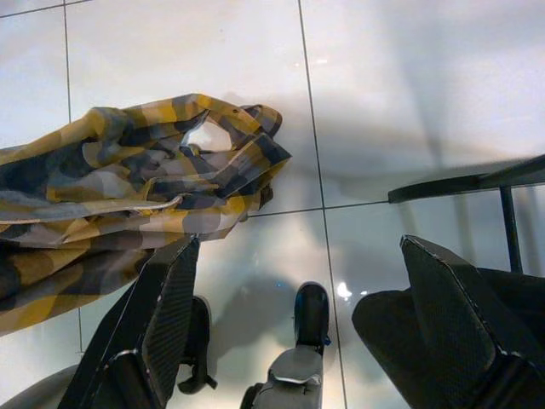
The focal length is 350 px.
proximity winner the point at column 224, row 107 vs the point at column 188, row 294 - the point at column 188, row 294
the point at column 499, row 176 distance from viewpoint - 46.8 centimetres
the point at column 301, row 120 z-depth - 69.8 centimetres
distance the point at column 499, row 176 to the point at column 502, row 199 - 16.0 centimetres
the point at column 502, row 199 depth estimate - 59.6 centimetres
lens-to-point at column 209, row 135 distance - 71.5 centimetres
